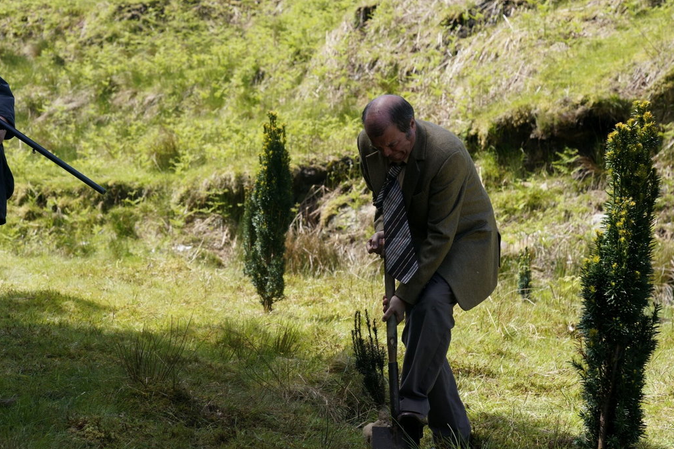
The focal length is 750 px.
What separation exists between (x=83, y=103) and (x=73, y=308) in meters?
8.10

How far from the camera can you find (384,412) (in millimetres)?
4342

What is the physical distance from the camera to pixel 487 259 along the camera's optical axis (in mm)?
3915

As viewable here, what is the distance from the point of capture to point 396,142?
3.73 metres

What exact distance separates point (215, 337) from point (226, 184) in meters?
4.26

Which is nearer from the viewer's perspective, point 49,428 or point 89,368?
point 49,428

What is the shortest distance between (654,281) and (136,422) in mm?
5179

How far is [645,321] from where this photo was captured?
317cm

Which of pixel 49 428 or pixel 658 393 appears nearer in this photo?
pixel 49 428

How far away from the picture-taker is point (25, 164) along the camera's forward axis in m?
11.6

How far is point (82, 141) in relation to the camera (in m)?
12.4

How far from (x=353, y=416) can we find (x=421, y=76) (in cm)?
695

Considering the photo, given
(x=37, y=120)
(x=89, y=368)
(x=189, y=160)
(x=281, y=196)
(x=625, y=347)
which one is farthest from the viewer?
(x=37, y=120)

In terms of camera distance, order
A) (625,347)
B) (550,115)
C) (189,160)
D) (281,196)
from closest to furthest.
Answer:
(625,347) → (281,196) → (550,115) → (189,160)

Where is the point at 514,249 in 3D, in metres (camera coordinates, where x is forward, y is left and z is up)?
(8.10, -1.85, -0.26)

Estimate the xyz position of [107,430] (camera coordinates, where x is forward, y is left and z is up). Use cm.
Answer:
(380, 118, -106)

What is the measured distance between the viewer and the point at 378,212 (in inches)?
164

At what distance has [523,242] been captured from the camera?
321 inches

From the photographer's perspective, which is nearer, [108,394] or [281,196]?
[108,394]

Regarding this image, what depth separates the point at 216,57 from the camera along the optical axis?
13.9 meters

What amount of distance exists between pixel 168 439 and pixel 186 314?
2910 millimetres

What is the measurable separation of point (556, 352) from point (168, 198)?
5956 millimetres

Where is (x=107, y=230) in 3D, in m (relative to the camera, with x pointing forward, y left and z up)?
(10.02, 3.16, -0.08)
